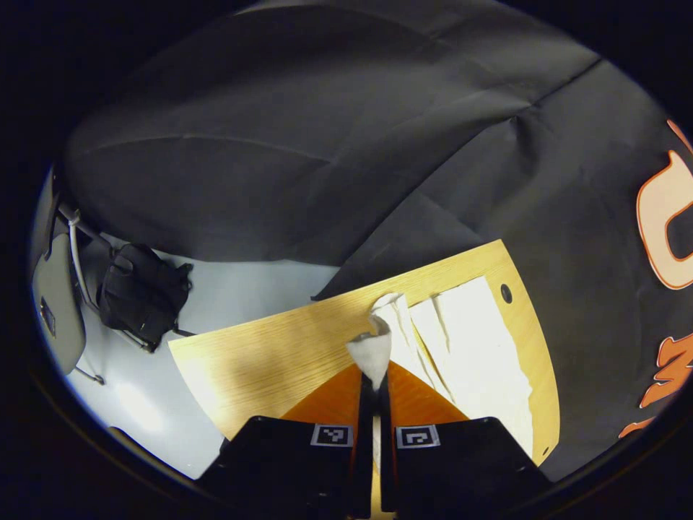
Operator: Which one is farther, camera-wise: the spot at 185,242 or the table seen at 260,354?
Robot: the spot at 185,242
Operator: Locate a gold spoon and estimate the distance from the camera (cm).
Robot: I don't see any gold spoon in this image.
